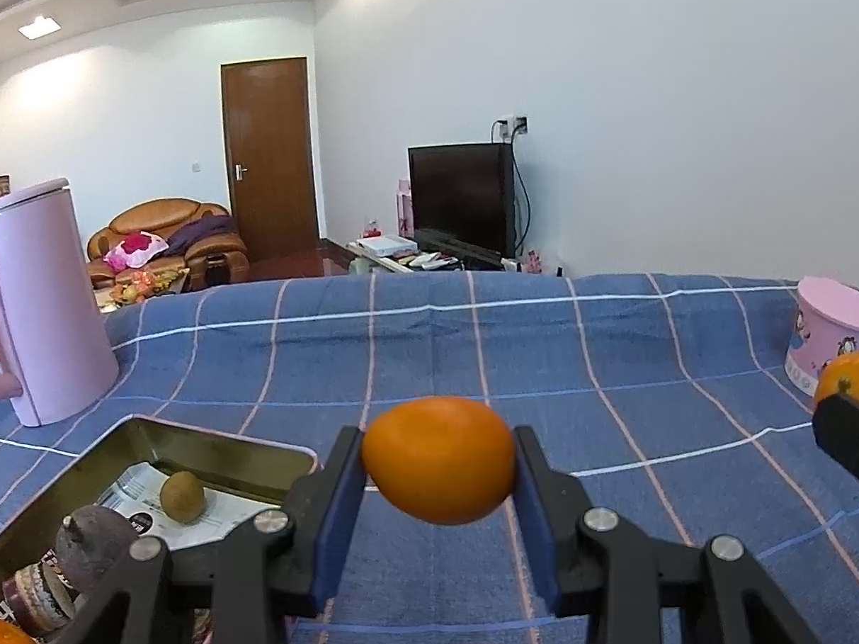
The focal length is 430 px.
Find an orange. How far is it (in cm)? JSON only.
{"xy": [438, 456], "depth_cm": 9.6}
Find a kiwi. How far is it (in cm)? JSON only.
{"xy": [183, 494], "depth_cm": 19.5}
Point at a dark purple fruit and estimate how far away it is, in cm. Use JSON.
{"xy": [95, 536], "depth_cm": 13.4}
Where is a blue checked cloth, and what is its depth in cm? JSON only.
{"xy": [651, 386], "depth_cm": 31.6}
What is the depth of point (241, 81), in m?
3.421
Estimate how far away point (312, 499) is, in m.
0.085
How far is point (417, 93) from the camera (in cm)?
218.3
